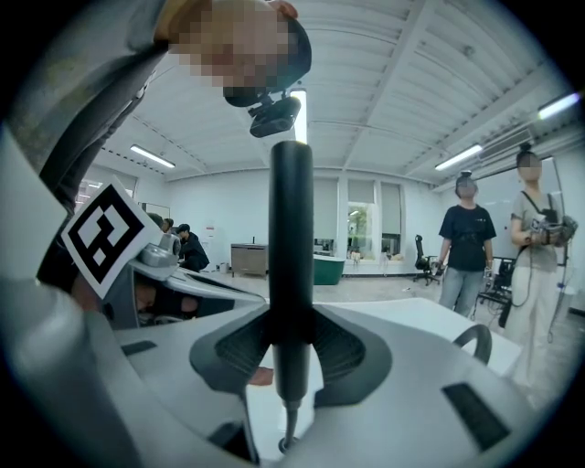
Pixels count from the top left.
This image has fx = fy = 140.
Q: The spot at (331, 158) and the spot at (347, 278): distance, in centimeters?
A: I'd say 284.9 cm.
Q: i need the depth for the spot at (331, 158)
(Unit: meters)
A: Roughly 2.984 m.
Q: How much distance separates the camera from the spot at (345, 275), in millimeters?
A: 3117 mm from the camera.
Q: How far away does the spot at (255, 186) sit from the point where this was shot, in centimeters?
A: Looks like 327.9 cm.
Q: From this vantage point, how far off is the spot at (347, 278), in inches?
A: I'd say 117.6 in.
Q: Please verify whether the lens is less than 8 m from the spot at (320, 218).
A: Yes
